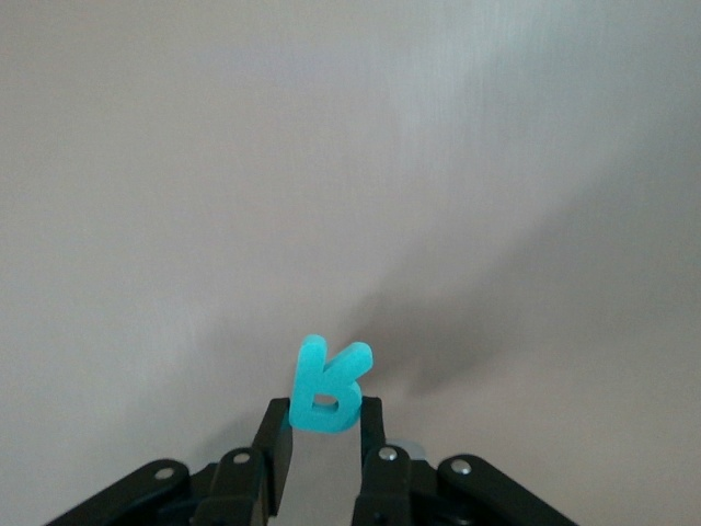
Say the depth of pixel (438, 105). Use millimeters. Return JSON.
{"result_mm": 175}

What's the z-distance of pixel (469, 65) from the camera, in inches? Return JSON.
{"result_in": 7}

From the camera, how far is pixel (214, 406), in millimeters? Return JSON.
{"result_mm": 196}

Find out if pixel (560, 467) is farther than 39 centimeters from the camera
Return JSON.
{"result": false}

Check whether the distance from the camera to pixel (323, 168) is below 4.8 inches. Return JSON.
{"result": false}

